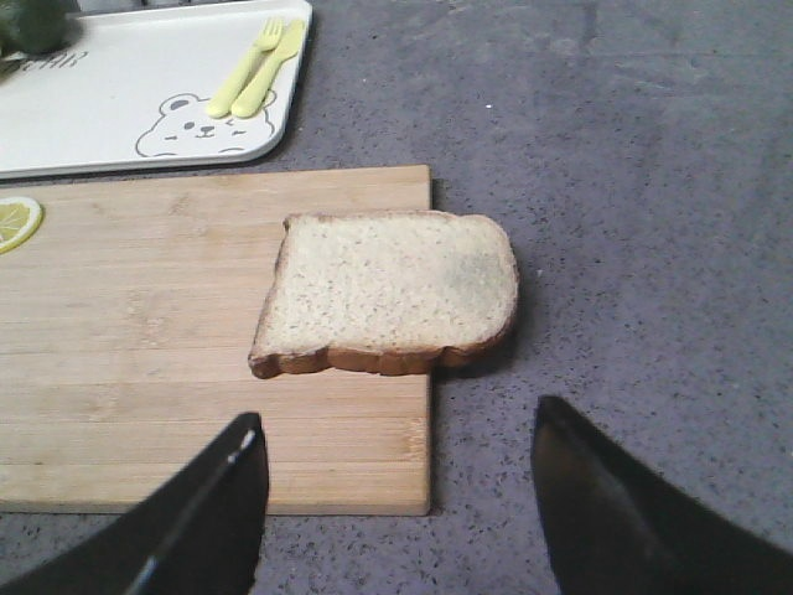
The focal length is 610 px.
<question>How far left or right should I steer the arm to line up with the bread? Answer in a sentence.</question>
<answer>The sideways correction needed to align the end effector with the bread is 0.008 m left.</answer>
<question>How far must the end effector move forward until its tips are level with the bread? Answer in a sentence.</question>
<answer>The forward distance from the fingertips along the tool axis to the bread is 0.206 m.</answer>
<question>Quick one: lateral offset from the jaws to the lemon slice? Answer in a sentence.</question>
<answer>The lateral move that lines the hand up with the lemon slice is 0.264 m left.</answer>
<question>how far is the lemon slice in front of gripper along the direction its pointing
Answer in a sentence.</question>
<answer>Looking down the gripper's axis, the fingertips are behind the lemon slice by 0.318 m.</answer>
